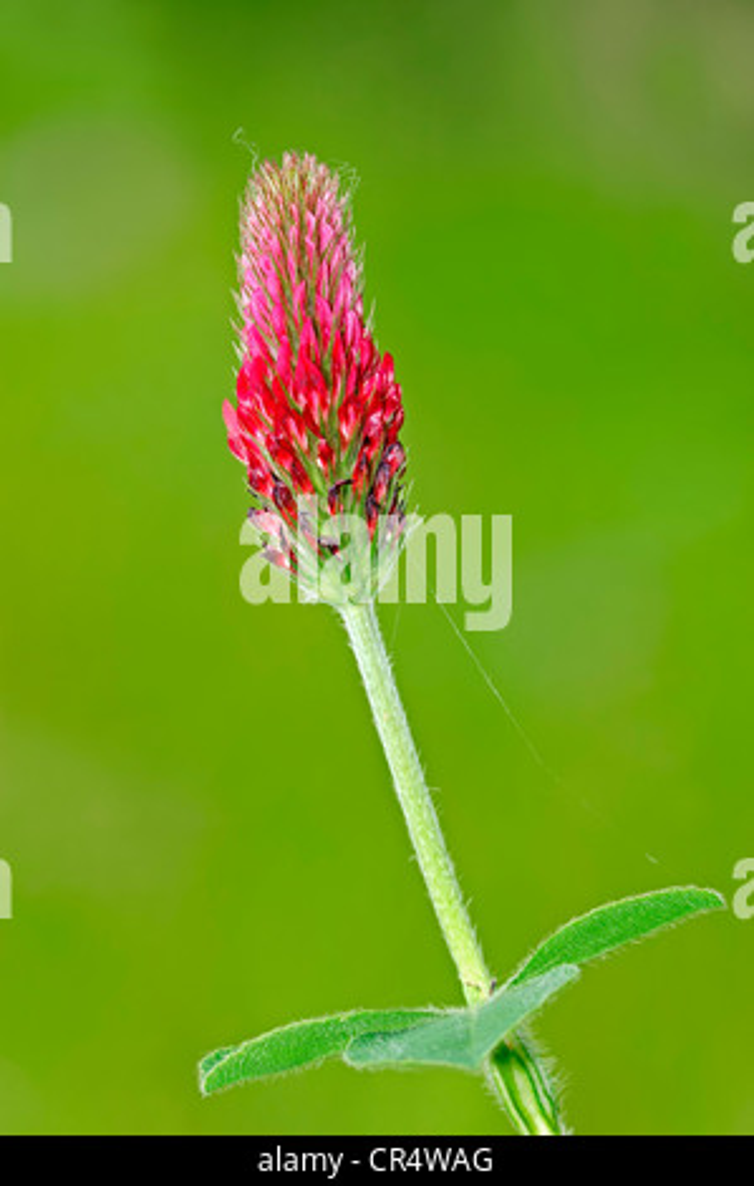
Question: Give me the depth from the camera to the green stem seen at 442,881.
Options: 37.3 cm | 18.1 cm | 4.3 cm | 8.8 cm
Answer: 18.1 cm

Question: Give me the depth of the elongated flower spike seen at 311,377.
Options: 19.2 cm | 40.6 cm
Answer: 19.2 cm

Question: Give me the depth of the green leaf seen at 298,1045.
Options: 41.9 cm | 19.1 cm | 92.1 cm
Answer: 19.1 cm

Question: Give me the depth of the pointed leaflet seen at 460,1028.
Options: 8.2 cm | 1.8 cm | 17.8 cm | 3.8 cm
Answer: 17.8 cm

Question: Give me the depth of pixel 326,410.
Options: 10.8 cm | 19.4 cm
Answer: 19.4 cm

